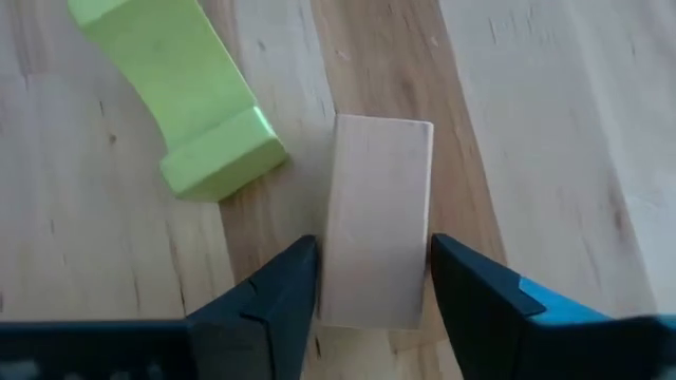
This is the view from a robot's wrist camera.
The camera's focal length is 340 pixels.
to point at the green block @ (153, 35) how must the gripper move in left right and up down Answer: Left: 62 mm and up: 63 mm.
